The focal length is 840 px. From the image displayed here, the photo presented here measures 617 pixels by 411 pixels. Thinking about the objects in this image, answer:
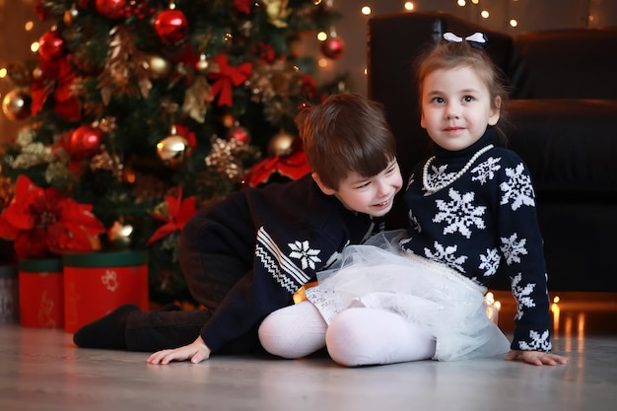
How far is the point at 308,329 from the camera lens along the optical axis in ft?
4.64

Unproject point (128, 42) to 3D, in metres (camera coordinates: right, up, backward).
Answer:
(-0.42, 0.38, -1.99)

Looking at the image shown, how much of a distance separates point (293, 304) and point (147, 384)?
0.35 meters

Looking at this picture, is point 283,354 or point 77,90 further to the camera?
point 77,90

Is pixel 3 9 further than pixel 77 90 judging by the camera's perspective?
Yes

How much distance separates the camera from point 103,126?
2064 mm

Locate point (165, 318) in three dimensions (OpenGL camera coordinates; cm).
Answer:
(-26, -21, -153)

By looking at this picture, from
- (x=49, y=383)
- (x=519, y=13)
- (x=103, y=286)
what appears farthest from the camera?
(x=519, y=13)

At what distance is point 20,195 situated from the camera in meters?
2.05

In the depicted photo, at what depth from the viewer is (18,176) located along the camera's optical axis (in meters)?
2.12

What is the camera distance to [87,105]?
2.10 m

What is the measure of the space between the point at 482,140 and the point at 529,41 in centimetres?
87

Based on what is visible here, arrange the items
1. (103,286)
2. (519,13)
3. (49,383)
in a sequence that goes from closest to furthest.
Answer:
(49,383), (103,286), (519,13)

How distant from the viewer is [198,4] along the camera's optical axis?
2.10 m

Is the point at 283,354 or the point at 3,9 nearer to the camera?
the point at 283,354

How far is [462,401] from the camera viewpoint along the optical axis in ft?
3.50

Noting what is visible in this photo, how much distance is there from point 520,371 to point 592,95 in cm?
107

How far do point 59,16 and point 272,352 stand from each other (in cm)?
118

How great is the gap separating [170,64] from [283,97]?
286 millimetres

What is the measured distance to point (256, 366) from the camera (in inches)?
53.9

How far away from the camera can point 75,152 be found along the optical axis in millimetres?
2059

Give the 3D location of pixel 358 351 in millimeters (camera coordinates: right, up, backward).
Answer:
(78, -229, -1324)

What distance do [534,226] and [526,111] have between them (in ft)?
0.97
